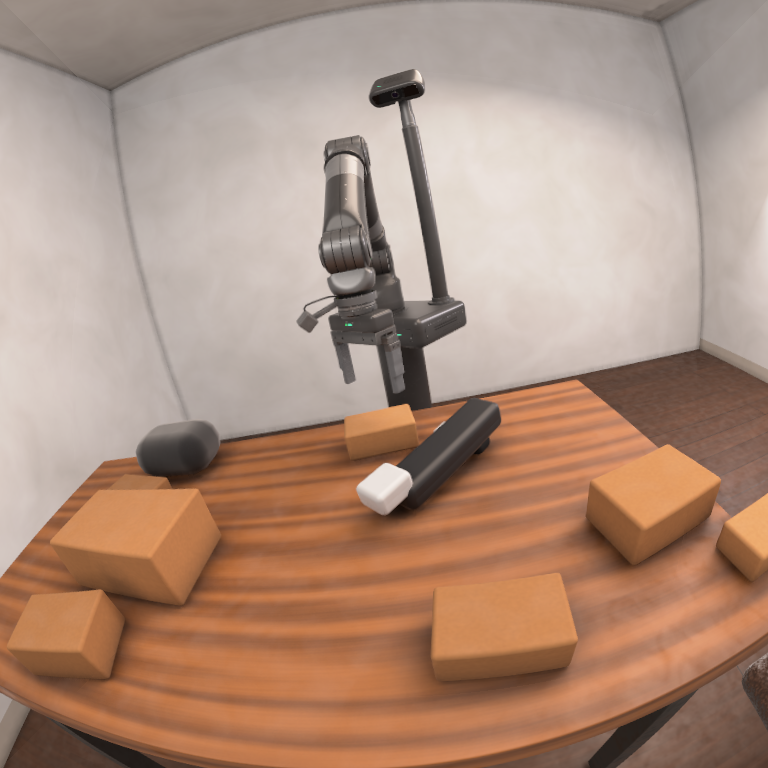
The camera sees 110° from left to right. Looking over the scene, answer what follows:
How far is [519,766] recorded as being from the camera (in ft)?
1.885

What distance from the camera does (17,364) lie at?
3.675 feet

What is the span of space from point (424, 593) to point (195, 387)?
242.0 centimetres

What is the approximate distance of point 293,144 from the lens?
75.47 inches

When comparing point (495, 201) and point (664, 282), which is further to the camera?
point (664, 282)

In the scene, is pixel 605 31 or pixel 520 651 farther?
pixel 605 31

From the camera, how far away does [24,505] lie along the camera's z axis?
1.033 m

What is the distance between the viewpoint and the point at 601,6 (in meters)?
1.486

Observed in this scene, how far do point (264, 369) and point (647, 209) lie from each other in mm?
2722

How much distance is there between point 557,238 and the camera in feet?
7.027

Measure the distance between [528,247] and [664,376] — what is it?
1240 millimetres

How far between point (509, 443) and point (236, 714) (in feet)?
1.759

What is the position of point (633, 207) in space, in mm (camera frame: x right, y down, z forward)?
(1618, -1145, 2056)

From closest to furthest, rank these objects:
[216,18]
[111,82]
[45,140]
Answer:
[45,140] < [216,18] < [111,82]

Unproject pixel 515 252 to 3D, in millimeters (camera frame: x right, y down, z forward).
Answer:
(775, -775, 2174)

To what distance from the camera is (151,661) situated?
314 mm

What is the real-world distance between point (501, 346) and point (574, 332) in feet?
1.688

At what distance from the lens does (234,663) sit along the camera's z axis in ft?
1.043

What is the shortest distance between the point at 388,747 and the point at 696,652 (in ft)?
0.917

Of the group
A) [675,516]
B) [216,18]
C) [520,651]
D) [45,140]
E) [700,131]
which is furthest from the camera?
[700,131]

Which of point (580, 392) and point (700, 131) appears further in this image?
point (700, 131)

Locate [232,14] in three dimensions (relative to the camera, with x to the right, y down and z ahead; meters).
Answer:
(-0.818, -1.996, 1.378)

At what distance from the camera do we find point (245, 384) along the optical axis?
7.960ft
